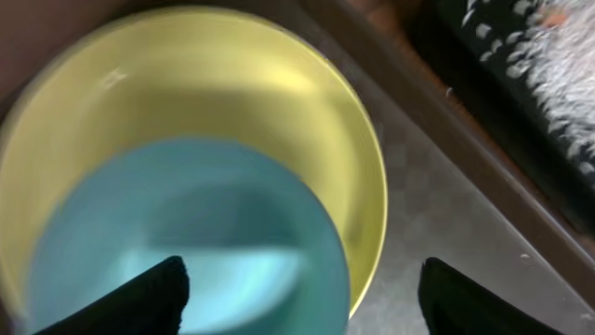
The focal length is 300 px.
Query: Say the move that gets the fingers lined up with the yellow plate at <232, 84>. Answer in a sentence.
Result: Move 3.6 cm left and 4.1 cm up.
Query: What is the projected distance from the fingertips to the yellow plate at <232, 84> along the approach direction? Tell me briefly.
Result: 9.6 cm along the approach axis.
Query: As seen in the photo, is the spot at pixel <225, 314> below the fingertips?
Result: Yes.
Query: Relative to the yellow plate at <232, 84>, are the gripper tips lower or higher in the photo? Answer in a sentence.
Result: The gripper tips are lower in the photo.
